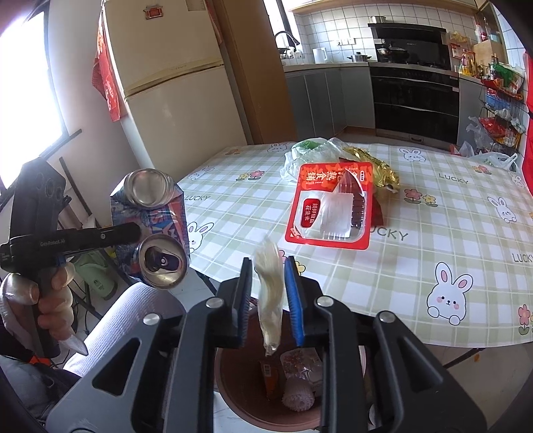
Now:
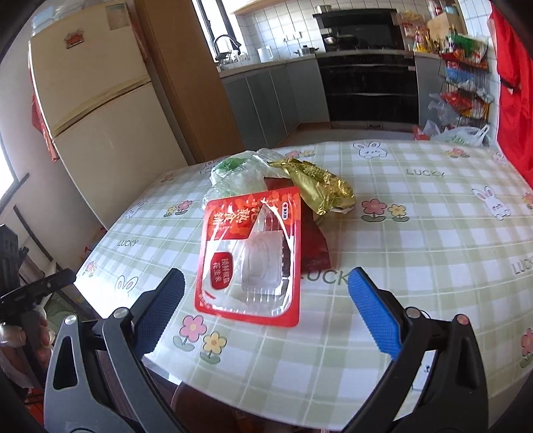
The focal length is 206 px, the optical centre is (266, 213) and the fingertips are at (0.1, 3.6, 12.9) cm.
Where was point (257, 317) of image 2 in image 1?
[338, 243]
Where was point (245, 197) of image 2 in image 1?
[333, 164]
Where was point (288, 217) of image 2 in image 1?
[364, 180]
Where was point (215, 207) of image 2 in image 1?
[308, 168]
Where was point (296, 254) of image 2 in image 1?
[368, 203]
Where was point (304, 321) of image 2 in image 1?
[365, 256]
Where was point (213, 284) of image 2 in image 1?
[302, 222]
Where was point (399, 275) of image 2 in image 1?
[428, 238]
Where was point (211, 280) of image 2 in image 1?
[302, 218]
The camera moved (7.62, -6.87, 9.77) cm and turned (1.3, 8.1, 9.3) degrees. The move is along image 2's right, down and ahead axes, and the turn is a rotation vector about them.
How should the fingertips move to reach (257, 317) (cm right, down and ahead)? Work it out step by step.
Match in image 1: (338, 243)
Lens distortion: too large to triangulate
Depth: about 18.3 cm
Right of the camera: about -1.0 cm
Down from the camera: about 10.2 cm
Offset = (right, down, depth) - fingertips = (-1.0, 10.2, 18.3) - (0.1, 3.6, 12.9) = (-1.1, 6.6, 5.4) cm
Would the fingertips close on that exact spot? no
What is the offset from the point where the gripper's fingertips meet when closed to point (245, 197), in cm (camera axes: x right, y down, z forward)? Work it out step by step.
Match in image 1: (333, 164)
Lens distortion: too large to triangulate
Depth: about 24.2 cm
Right of the camera = (x - centre x) * depth / focal length = (245 - 266) * 24.2 / 206 = -2.5 cm
Down from the camera = (y - centre y) * depth / focal length = (197 - 213) * 24.2 / 206 = -1.9 cm
Offset = (right, down, depth) - fingertips = (-2.5, -1.9, 24.2) - (0.1, 3.6, 12.9) = (-2.6, -5.5, 11.3) cm
Would the fingertips close on that exact spot? no
